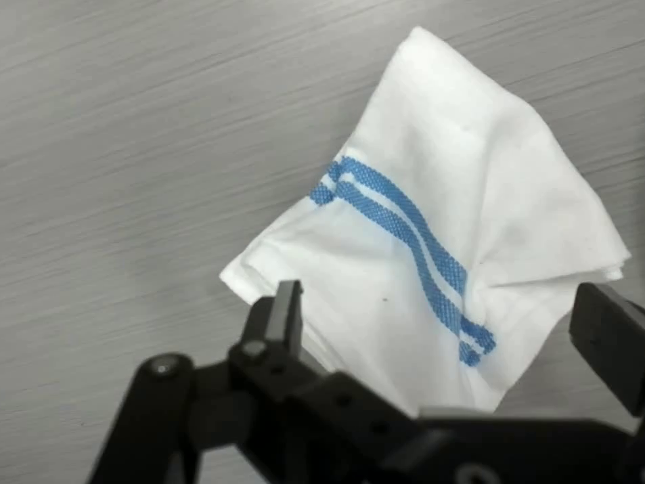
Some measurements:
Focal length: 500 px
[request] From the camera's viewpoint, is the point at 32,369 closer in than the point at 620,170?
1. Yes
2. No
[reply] 2. No
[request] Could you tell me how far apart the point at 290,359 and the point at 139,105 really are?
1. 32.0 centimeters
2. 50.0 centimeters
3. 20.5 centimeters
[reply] 3. 20.5 centimeters
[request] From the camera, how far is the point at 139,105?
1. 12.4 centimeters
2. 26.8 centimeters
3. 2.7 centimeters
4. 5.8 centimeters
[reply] 2. 26.8 centimeters
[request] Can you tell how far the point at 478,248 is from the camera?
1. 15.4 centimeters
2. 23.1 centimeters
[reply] 2. 23.1 centimeters
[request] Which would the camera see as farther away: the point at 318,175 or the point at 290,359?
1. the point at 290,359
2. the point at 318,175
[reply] 2. the point at 318,175
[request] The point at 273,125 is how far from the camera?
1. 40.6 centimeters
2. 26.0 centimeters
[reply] 2. 26.0 centimeters
